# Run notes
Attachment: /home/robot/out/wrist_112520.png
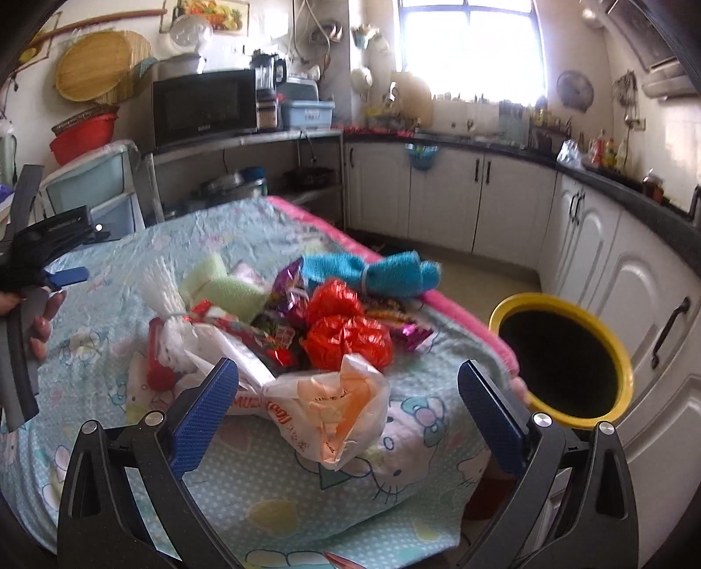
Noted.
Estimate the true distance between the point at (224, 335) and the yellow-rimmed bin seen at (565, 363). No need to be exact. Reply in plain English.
Around 55 cm.
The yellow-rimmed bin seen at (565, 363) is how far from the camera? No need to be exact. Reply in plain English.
I'd say 37 cm.
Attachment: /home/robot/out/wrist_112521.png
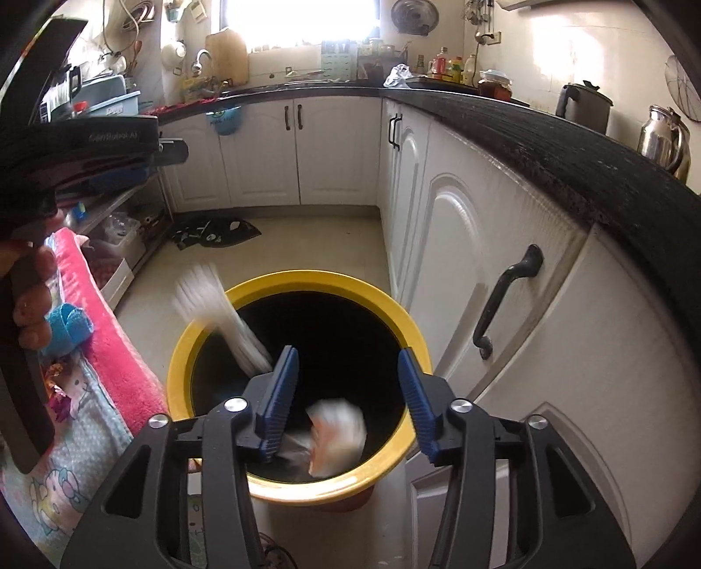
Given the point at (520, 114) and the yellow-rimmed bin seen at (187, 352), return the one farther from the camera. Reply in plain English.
It's the yellow-rimmed bin seen at (187, 352).
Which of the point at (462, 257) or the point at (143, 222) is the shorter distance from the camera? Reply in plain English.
The point at (462, 257) is the nearer one.
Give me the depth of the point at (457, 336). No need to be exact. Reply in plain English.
Around 32 cm.
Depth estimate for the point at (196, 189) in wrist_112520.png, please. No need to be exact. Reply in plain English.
Depth: 111 cm.
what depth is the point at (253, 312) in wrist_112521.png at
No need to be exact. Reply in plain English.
34 cm from the camera.
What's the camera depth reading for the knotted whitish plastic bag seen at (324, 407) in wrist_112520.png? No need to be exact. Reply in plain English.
Around 14 cm.
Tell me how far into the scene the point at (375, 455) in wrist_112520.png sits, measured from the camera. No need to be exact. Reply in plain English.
16 cm or so.
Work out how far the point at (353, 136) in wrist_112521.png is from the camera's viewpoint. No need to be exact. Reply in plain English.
About 114 cm.
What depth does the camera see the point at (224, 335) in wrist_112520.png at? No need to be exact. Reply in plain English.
20 cm, roughly.
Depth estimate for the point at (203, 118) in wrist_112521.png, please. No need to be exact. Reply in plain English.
Approximately 103 cm.
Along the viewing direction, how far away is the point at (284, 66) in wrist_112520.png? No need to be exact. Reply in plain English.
About 94 cm.
